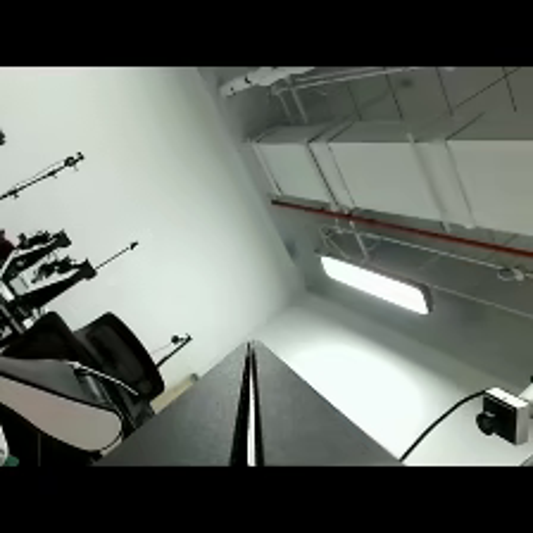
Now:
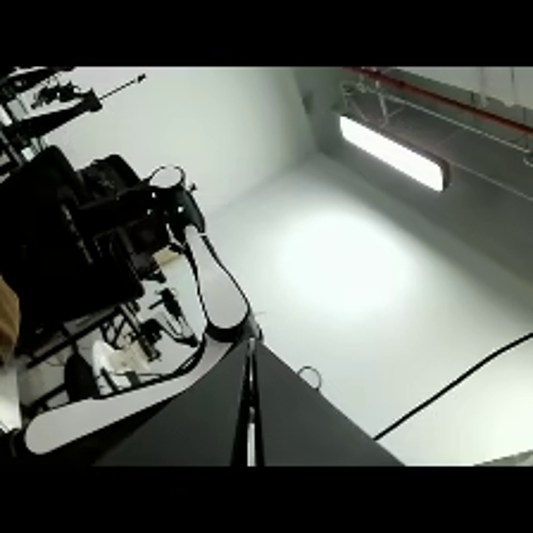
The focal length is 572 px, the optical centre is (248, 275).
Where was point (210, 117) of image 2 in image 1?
[200, 272]
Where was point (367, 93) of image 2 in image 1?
[345, 234]
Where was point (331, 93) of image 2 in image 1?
[311, 238]
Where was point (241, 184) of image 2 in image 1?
[237, 331]
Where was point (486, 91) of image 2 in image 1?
[447, 218]
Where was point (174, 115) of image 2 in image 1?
[166, 274]
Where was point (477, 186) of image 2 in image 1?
[462, 306]
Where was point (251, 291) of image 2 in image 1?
hidden
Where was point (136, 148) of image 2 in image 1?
[133, 309]
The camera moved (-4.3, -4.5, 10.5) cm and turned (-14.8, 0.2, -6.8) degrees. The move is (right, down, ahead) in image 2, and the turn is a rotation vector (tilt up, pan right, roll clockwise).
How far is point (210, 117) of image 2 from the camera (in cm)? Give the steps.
In image 1: (200, 272)
Lens distortion: small
Corrected for the turn = (200, 272) rotated by (14.8, -0.2, 6.8) degrees = (206, 115)
Parallax in x = 206 - 210 = -4 px, too small to triangulate
Depth: about 480.5 cm
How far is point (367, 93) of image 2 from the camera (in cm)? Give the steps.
In image 1: (345, 234)
Lens distortion: small
Corrected for the turn = (345, 234) rotated by (14.8, -0.2, 6.8) degrees = (361, 92)
Parallax in x = 361 - 367 = -6 px, too small to triangulate
Depth: about 501.5 cm
